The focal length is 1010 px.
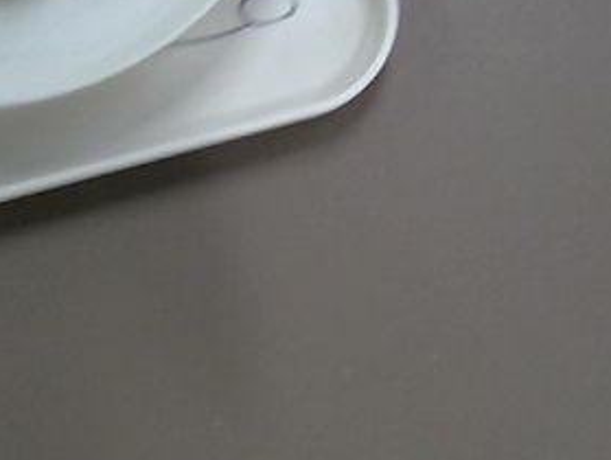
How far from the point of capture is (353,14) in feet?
1.066

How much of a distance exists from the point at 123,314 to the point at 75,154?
0.053 m

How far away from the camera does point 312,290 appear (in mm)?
311

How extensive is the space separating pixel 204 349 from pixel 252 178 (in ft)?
0.182

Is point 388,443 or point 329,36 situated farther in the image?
point 329,36

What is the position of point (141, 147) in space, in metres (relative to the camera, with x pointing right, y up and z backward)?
(-0.052, 0.026, -0.317)

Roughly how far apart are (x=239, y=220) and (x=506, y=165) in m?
0.085

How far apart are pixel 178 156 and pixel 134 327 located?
0.055 meters

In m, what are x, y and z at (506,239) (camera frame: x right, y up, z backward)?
(0.062, -0.003, -0.314)

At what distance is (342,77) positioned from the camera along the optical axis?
321 millimetres

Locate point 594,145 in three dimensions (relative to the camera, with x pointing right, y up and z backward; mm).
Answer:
(90, 26, -320)

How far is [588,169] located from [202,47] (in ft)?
0.417

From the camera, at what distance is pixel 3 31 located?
0.319 meters

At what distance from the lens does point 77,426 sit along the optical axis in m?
0.305

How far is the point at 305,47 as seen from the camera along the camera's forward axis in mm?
323

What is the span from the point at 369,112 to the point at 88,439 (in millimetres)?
133

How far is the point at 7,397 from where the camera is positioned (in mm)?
306

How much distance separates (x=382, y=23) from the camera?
1.051ft

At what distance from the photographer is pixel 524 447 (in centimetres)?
30.4
